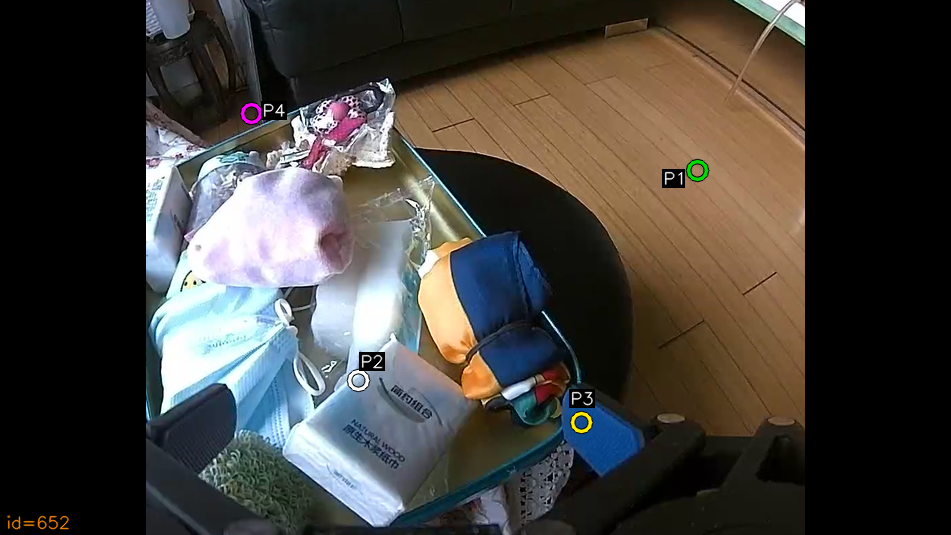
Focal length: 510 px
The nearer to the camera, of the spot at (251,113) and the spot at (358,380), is the spot at (358,380).
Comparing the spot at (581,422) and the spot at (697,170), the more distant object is the spot at (697,170).
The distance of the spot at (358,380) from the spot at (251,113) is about 1029 millimeters.
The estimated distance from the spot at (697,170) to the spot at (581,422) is 866 millimeters.
